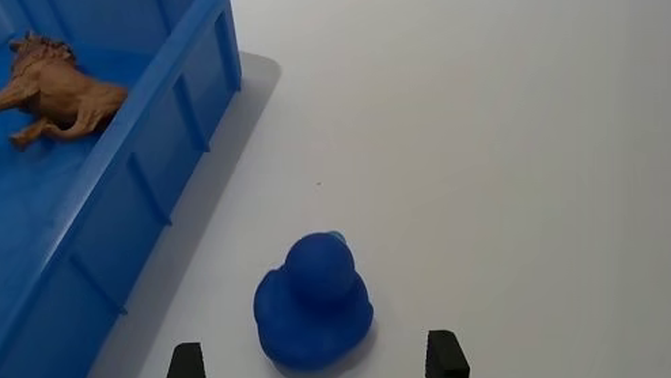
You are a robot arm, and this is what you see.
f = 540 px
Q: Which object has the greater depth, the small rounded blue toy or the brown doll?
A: The brown doll.
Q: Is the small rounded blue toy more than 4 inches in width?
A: No.
